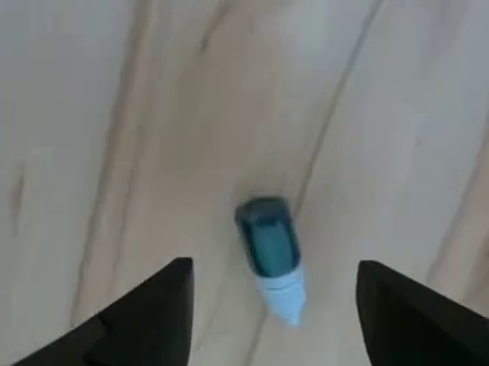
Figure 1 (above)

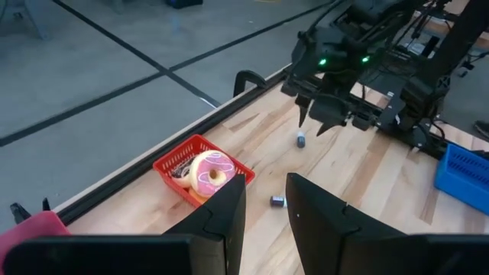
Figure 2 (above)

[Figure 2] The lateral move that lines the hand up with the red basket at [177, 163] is 0.144 meters to the left.
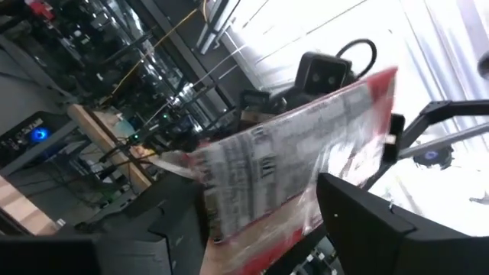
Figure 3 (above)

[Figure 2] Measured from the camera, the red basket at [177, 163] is 0.480 meters away.
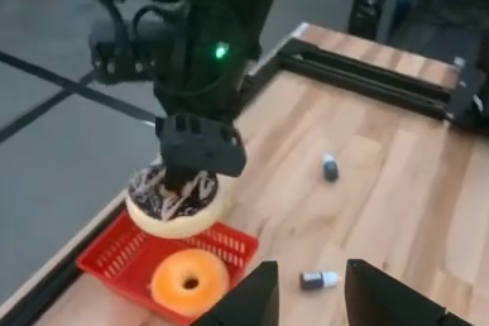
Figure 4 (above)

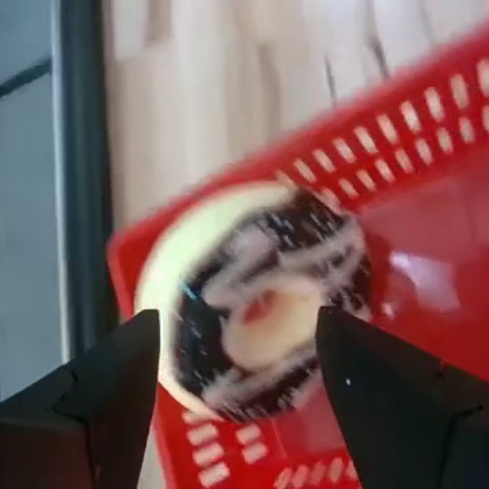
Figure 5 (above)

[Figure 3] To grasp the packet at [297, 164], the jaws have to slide right.
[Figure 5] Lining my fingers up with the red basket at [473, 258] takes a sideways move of 0.084 meters to the right.
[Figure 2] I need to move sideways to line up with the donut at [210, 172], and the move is 0.072 meters to the left.
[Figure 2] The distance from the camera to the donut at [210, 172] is 0.423 meters.
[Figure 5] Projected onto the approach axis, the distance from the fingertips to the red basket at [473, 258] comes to 0.046 meters.
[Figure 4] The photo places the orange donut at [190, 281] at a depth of 0.441 meters.
